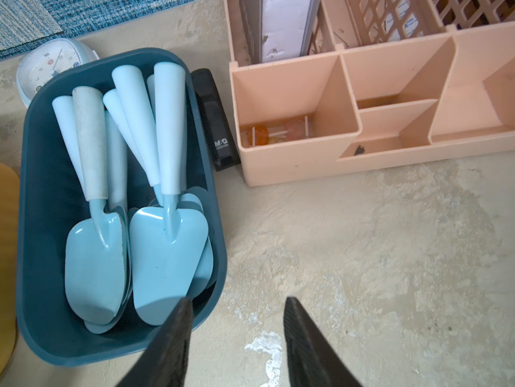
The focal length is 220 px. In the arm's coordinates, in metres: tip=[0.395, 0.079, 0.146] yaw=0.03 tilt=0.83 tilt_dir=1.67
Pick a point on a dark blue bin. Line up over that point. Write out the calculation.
Dark blue bin: at (53, 204)
Going straight down, the gripper lands at: (248, 296)
Error right in the picture ~ -0.187 m
Error up in the picture ~ 0.076 m
Picture right, in the arm's axes = (cos(yaw), sin(yaw)) = (cos(0.03), sin(0.03)) = (1.000, 0.030)
Picture up, in the arm's axes = (-sin(yaw), cos(yaw)) = (-0.030, 1.000)
Move = error right * picture right + error up * picture up = -0.187 * (1.000, 0.030) + 0.076 * (-0.030, 1.000) = (-0.189, 0.070) m
New position = tip + move = (0.395, 0.079) + (-0.189, 0.070) = (0.206, 0.149) m
Length of the move = sqrt((-0.189)**2 + 0.070**2) = 0.202 m
Lined up already (within 0.02 m)? 0.202 >= 0.02, so no
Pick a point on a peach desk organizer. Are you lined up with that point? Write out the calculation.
Peach desk organizer: at (381, 81)
Going straight down, the gripper lands at: (248, 296)
Error right in the picture ~ 0.124 m
Error up in the picture ~ 0.170 m
Picture right, in the arm's axes = (cos(yaw), sin(yaw)) = (cos(0.03), sin(0.03)) = (1.000, 0.030)
Picture up, in the arm's axes = (-sin(yaw), cos(yaw)) = (-0.030, 1.000)
Move = error right * picture right + error up * picture up = 0.124 * (1.000, 0.030) + 0.170 * (-0.030, 1.000) = (0.119, 0.174) m
New position = tip + move = (0.395, 0.079) + (0.119, 0.174) = (0.514, 0.253) m
Length of the move = sqrt(0.119**2 + 0.174**2) = 0.211 m
Lined up (within 0.02 m)? 0.211 >= 0.02, so no
